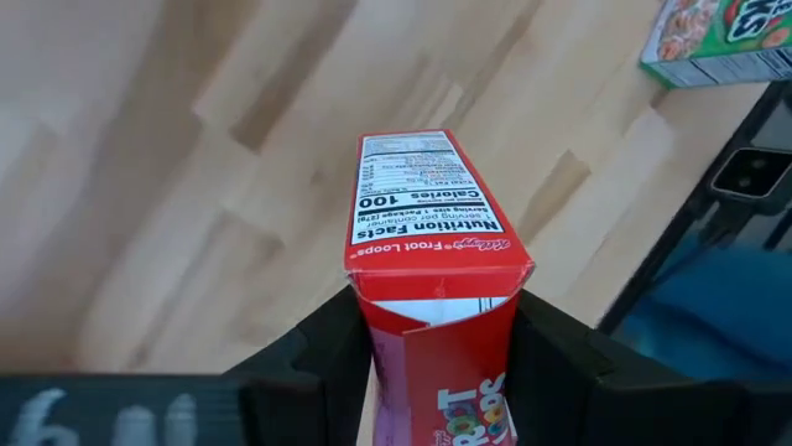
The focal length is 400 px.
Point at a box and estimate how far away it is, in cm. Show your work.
Pixel: (438, 264)
Edges: (355, 288), (520, 288)
Apparent size = 520 - 355 = 165 px
Actual size: about 3.3 cm
Depth = focal length * actual size / apparent size = 400 * 3.3 / 165 = 8.0 cm
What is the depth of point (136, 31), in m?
0.21
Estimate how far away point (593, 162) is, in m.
0.32
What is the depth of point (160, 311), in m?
0.25
